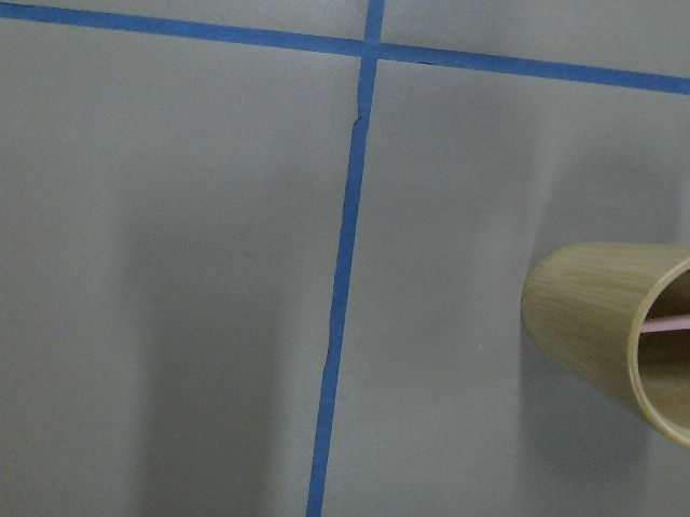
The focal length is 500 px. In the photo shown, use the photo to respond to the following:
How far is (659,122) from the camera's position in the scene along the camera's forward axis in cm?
31.5

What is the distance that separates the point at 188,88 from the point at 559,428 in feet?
1.07

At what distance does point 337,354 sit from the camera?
0.33 meters

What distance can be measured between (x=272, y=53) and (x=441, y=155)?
0.412 feet

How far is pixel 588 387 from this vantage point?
1.065 ft

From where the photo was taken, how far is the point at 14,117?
1.050ft

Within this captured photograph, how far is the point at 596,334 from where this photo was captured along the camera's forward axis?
0.23m

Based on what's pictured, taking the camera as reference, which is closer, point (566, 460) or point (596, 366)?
point (596, 366)

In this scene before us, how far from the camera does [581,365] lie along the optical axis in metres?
0.25

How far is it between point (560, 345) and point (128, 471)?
285mm

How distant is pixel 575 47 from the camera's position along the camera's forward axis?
1.027ft

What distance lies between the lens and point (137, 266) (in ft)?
1.06

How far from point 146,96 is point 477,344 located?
0.873ft

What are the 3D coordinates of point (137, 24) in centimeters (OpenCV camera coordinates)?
(-13.3, -14.8, 31.6)

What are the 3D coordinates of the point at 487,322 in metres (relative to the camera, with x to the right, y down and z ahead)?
(0.092, 0.043, 0.323)

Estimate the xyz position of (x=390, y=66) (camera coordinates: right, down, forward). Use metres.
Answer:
(0.028, -0.121, 0.315)

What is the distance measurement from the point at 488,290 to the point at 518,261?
26 mm

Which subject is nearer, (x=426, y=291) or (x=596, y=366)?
(x=596, y=366)

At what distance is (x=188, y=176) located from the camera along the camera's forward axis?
0.32 metres

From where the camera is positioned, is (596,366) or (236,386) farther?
(236,386)

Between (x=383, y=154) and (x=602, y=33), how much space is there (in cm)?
15.6
